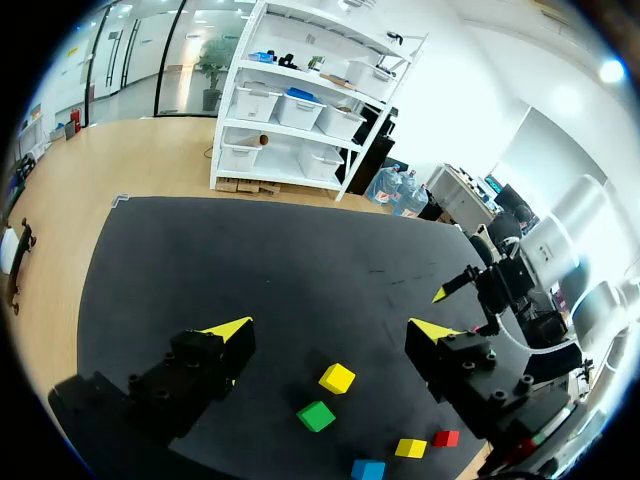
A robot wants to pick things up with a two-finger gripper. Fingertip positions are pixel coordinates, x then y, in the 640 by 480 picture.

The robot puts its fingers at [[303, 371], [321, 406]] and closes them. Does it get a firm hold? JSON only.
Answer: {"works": false, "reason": "misses"}

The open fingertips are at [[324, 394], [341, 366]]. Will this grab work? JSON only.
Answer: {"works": true}

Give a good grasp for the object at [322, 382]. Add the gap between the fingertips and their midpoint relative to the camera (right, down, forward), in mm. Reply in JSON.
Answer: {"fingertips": [[317, 368], [349, 390]], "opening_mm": 54, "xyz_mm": [5, 178, 235]}

